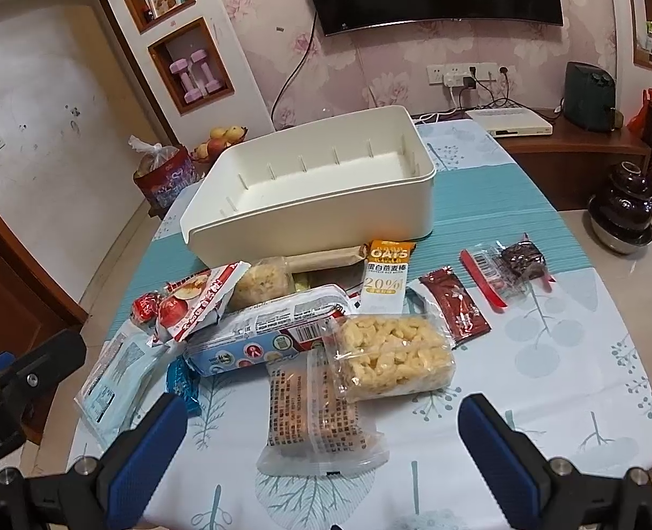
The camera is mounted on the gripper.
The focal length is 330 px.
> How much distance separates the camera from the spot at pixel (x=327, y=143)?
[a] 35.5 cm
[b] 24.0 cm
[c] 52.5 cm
[c]
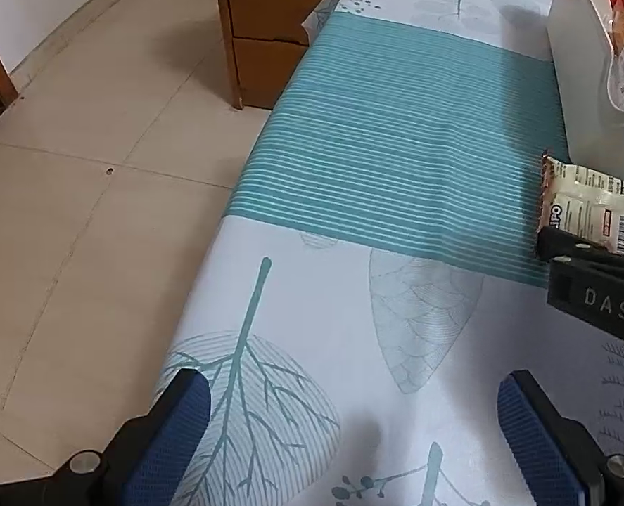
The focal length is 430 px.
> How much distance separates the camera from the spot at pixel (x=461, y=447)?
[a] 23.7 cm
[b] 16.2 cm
[b]
